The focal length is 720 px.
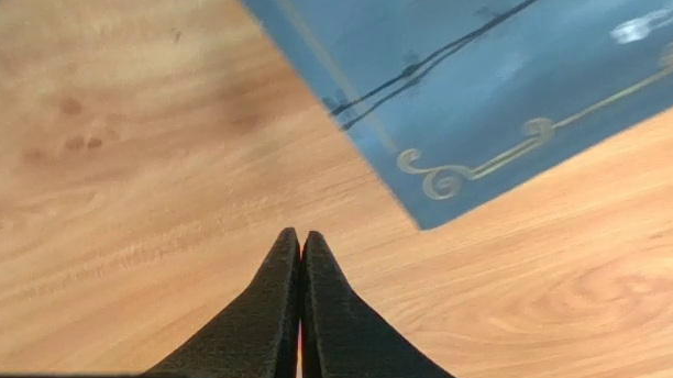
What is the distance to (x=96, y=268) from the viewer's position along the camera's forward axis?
20.6 centimetres

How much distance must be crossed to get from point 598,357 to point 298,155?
0.404ft

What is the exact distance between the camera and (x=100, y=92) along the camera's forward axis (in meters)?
0.173

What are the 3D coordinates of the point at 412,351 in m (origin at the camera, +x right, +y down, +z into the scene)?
(0.009, 0.020, 0.088)

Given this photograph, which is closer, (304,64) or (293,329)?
(293,329)

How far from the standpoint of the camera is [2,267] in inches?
8.03

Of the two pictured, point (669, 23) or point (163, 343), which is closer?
point (669, 23)

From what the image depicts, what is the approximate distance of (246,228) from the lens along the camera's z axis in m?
0.199

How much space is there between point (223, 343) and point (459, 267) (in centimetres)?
13.2

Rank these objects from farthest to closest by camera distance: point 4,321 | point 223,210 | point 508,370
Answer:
1. point 508,370
2. point 4,321
3. point 223,210

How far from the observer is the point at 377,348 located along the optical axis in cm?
8.7

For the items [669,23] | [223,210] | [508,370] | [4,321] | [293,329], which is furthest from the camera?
[508,370]

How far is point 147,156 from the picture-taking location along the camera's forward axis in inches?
7.27

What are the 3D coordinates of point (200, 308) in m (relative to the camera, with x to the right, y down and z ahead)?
(-0.041, 0.036, 0.216)

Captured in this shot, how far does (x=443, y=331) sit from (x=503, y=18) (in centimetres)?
10.6

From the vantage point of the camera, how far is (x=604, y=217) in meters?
0.202

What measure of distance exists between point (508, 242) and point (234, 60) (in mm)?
93

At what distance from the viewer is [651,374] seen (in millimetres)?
240

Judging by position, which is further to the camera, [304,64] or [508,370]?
[508,370]

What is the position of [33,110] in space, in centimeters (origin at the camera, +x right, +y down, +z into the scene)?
(-7.6, -2.0, 17.5)

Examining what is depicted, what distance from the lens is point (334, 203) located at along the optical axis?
0.196 metres

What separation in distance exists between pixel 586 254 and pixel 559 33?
7.5 cm

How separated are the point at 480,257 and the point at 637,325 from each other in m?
0.060
